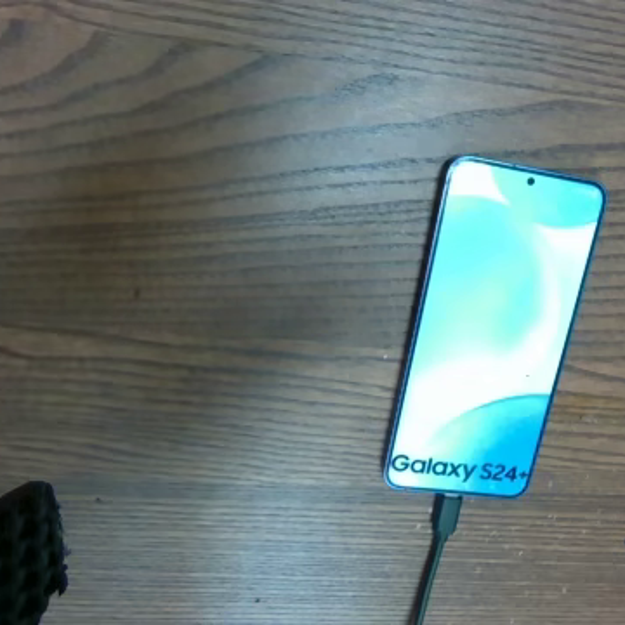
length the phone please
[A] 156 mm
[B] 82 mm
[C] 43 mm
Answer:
[A] 156 mm
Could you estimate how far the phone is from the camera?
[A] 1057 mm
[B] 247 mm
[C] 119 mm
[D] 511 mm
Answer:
[B] 247 mm
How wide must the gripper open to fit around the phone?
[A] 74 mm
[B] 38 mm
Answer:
[A] 74 mm
